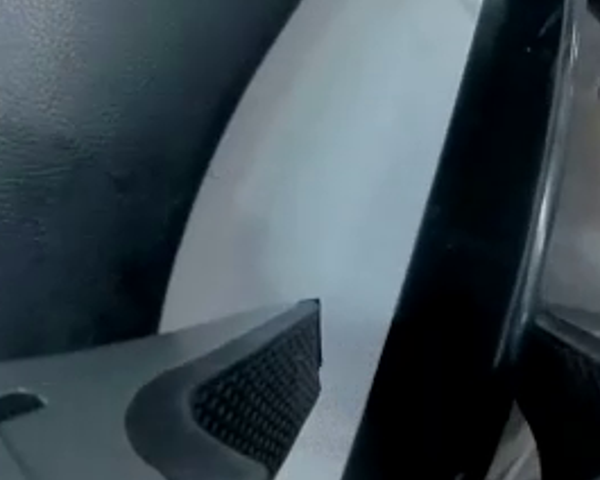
the spot at pixel x=361, y=318 z-depth	21 centimetres
camera proximity the spot at pixel x=327, y=263 vs the spot at pixel x=234, y=143	the spot at pixel x=234, y=143
point-to-point distance the spot at pixel x=372, y=75–the spot at pixel x=327, y=263	11 centimetres
